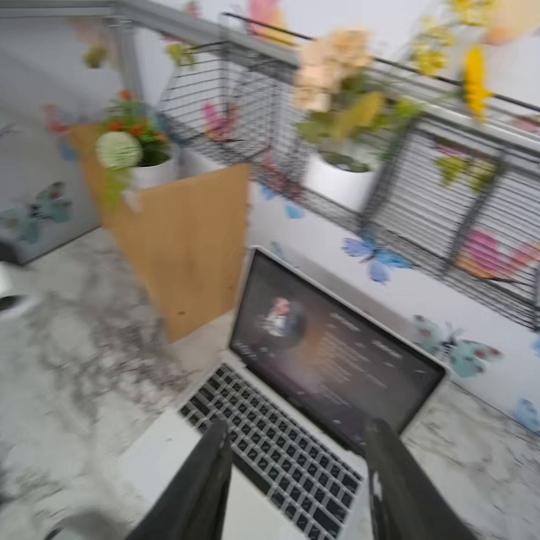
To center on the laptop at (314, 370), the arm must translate right.
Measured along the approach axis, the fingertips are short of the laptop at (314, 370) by 27.4 cm.
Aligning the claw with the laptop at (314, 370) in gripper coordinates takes 2.7 cm to the right and 23.5 cm down.
